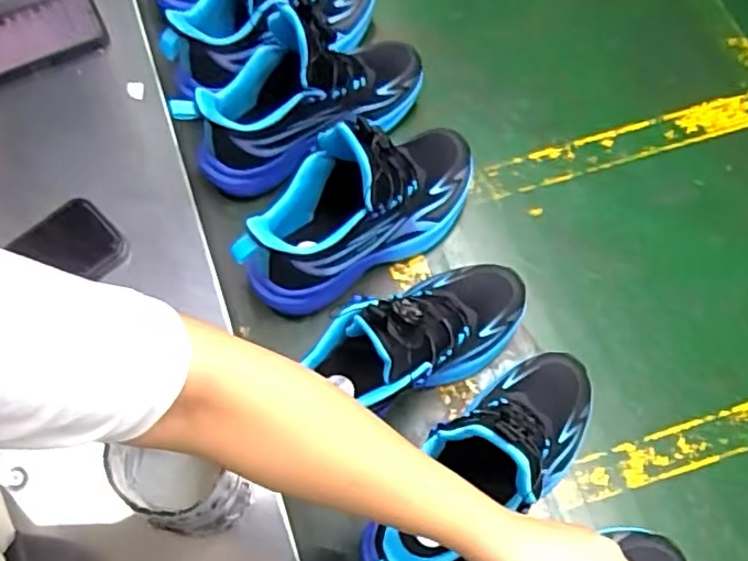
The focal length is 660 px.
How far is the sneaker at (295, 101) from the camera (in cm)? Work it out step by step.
Opposite edges: (198, 168), (419, 55)
Actual size across the line of sight ≈ 23.2 cm
Apparent size = √((419 - 198)² + (168 - 55)²) = 248 px
Distance = focal length · actual size / apparent size = 660 · 23.2 / 248 = 61.7 cm
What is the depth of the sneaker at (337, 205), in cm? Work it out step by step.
Opposite edges: (234, 260), (463, 137)
Actual size across the line of sight ≈ 22.8 cm
Apparent size = √((463 - 234)² + (260 - 137)²) = 260 px
Distance = focal length · actual size / apparent size = 660 · 22.8 / 260 = 57.9 cm
